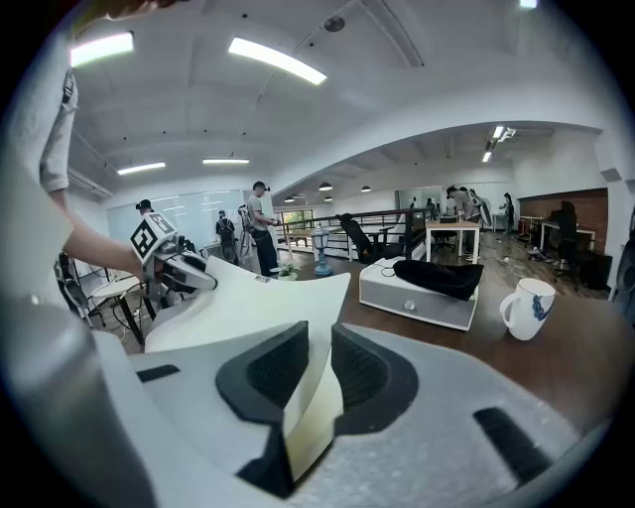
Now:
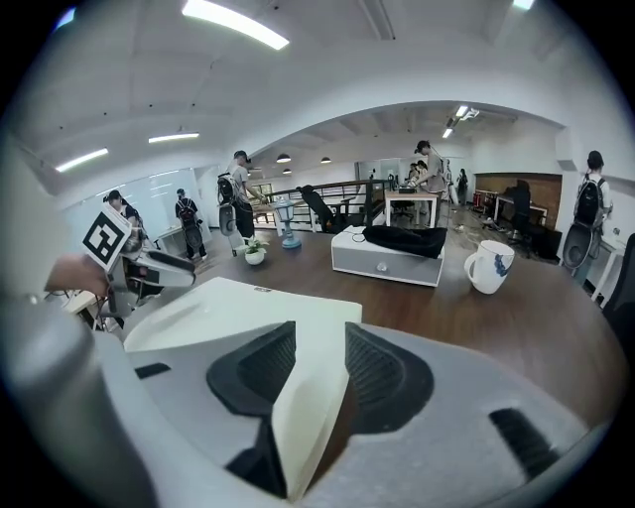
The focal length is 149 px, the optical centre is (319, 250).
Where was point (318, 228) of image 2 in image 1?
[355, 256]
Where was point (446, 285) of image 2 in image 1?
[479, 329]
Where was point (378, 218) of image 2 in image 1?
[418, 249]
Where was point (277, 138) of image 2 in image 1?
[319, 168]
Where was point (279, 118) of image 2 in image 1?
[321, 149]
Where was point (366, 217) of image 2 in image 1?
[405, 247]
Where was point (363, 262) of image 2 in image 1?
[391, 298]
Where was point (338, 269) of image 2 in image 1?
[365, 302]
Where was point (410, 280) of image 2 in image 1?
[439, 322]
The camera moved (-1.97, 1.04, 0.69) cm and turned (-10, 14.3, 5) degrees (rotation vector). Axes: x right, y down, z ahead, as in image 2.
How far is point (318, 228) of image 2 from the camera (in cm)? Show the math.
In image 1: (355, 256)
Lens distortion: small
Corrected for the turn = (355, 256) rotated by (10, -14.3, -5) degrees = (316, 228)
Disparity in x = 316 - 318 = -2 px, too small to triangulate
Depth by eye ≈ 315.1 cm
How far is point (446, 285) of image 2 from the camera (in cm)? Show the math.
In image 1: (479, 329)
Lens distortion: too large to triangulate
Depth by eye ≈ 26.0 cm
